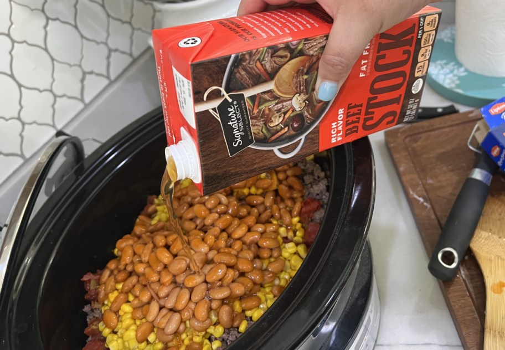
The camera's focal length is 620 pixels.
How far does the point at 500,82 sit from the knife handle located at 462,220?
Options: 329 millimetres | 218 millimetres | 750 millimetres | 496 millimetres

218 millimetres

which is nearer, the beef stock carton located at 276,93 or the knife handle located at 462,220
Options: the beef stock carton | the knife handle

the beef stock carton

Please tell me whether the point at 395,144 or the point at 49,248 is farther from the camera.
Options: the point at 49,248 | the point at 395,144

the point at 395,144

Which sits closer to the camera, the point at 500,82 or the point at 60,297, in this frame?
Options: the point at 500,82 | the point at 60,297

the point at 60,297

